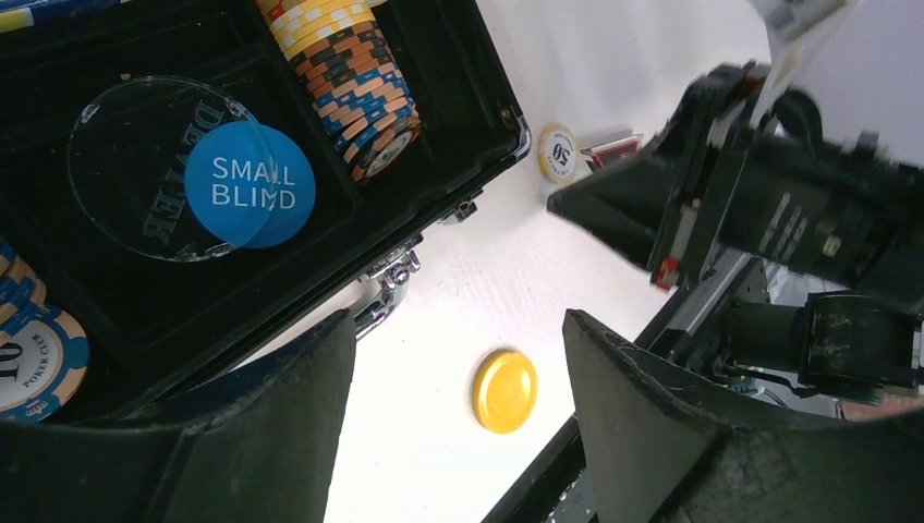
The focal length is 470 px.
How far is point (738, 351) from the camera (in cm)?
44.0
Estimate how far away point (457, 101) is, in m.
0.24
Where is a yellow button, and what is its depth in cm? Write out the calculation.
Location: (505, 392)
Edge pixels: (491, 431), (518, 352)
Span in pixels = sqrt((518 - 491)**2 + (431 - 352)**2) = 83 px
Physical span ~ 4.9 cm
Depth = focal length * physical span / span in pixels = 470 * 4.9 / 83 = 27.7 cm
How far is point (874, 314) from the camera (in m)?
0.36
